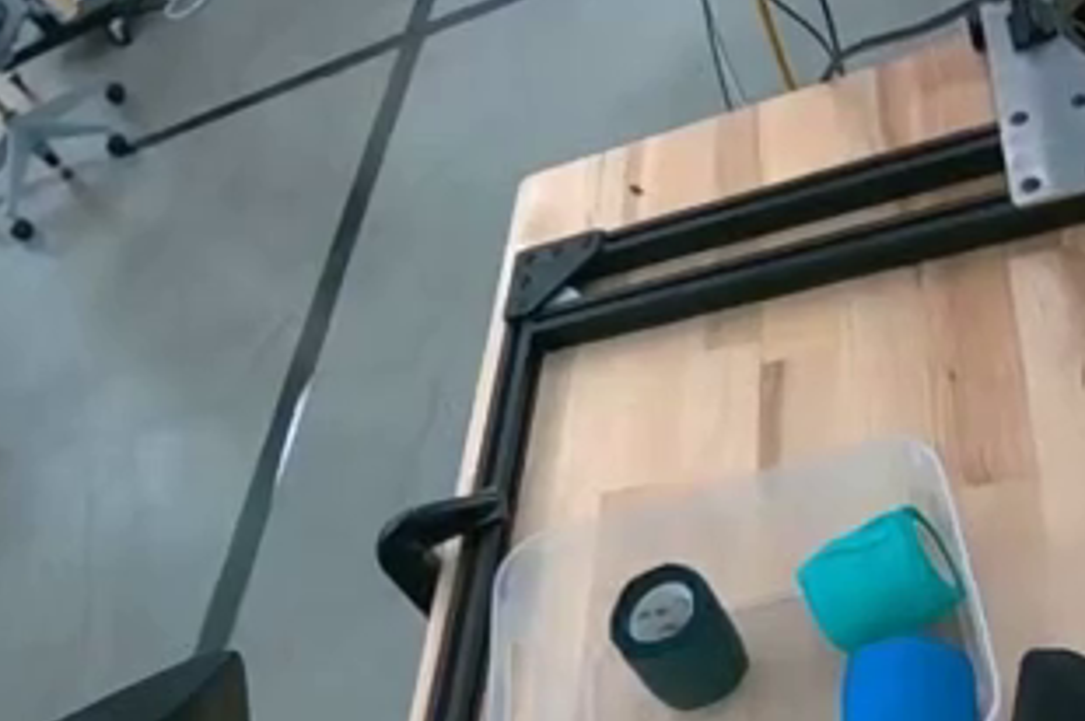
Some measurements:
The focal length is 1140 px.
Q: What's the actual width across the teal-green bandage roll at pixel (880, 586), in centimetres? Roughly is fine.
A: It's about 6 cm across.
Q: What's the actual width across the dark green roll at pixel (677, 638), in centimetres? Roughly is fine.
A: It's about 5 cm across.
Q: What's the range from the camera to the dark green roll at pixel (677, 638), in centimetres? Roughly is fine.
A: It's 47 cm away.
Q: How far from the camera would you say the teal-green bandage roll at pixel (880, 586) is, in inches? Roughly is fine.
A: It's roughly 18 in from the lens.
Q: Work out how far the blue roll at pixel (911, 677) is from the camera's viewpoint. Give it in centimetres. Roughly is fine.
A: Its depth is about 43 cm.
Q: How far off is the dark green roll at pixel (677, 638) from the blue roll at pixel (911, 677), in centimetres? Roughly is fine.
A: Straight line: 9 cm.
